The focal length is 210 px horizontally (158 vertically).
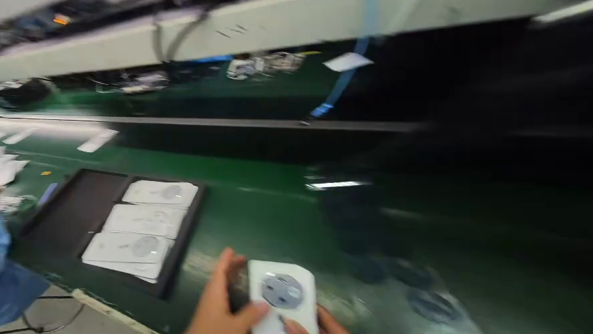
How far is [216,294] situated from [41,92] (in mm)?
1744

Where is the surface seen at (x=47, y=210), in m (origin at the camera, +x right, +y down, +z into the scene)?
(-0.606, 0.175, 0.353)

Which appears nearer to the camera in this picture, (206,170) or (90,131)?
(206,170)

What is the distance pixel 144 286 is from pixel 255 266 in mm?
212

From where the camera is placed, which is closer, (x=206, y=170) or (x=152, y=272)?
(x=152, y=272)

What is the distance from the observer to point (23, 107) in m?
0.783

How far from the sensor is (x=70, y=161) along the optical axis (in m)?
0.488

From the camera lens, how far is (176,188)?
1.543 ft

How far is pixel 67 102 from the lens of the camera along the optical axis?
83.9cm

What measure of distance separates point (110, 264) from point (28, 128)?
1.086m

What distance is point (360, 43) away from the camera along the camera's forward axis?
1.083 metres

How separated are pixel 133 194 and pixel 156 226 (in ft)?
0.442

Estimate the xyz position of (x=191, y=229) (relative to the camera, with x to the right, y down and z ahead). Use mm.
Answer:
(-191, 179, 423)

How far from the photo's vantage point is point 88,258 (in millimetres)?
316

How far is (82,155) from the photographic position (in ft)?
1.719

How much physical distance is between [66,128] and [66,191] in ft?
1.744

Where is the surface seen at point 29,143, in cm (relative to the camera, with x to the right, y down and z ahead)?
(-108.8, -12.2, 52.2)

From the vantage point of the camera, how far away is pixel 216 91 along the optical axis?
1041mm

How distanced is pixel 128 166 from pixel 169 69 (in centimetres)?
78.6

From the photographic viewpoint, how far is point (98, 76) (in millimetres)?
779
